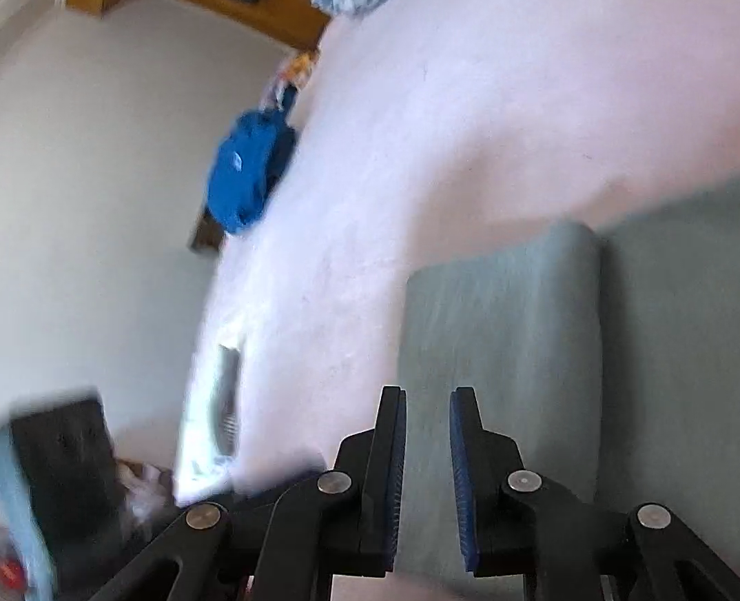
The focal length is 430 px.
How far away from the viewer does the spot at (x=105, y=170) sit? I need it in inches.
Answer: ~74.9 in
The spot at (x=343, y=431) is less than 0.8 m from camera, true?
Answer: Yes
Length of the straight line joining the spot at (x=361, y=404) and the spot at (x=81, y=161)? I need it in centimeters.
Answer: ~232.9 cm
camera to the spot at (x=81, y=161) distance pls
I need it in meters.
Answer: ~1.834 m
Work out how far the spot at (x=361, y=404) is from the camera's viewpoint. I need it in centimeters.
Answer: ~32.8 cm
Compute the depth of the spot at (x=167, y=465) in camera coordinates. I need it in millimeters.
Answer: ~1640 mm
